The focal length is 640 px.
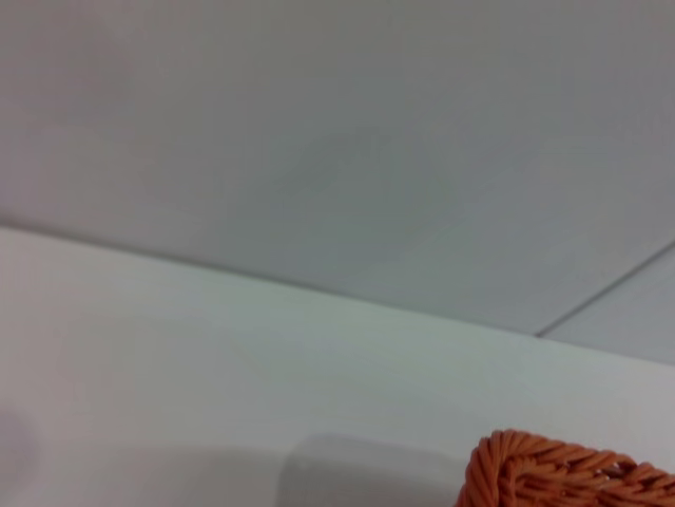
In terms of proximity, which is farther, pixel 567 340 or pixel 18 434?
pixel 567 340

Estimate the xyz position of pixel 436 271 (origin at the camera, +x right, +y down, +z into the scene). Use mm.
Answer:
(60, 9, 366)

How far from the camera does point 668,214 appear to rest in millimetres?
370

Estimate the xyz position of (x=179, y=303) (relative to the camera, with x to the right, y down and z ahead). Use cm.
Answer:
(-6.9, 2.2, 29.5)

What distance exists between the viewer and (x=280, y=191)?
0.945 feet

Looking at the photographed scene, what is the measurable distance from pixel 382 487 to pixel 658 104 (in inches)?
8.44

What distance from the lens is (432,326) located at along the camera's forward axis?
389 mm

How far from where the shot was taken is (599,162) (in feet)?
1.047

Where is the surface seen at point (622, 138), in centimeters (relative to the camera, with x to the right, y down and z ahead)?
(13.9, -5.6, 30.9)

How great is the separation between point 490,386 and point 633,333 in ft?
0.556

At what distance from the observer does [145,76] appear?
229 mm

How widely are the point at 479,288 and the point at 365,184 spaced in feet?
0.435

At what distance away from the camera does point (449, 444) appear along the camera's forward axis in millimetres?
334

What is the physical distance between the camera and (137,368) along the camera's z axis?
26.3 cm

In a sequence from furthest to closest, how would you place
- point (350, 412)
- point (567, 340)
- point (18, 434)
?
point (567, 340) → point (350, 412) → point (18, 434)

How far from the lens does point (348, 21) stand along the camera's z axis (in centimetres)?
22.8

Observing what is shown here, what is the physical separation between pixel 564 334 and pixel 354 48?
1.016 ft

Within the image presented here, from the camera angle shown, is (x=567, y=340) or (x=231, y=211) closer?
(x=231, y=211)

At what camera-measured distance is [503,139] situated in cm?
29.2

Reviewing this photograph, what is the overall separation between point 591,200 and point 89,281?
25.3 cm

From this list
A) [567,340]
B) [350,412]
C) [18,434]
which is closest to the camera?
[18,434]

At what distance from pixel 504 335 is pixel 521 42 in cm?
22.7
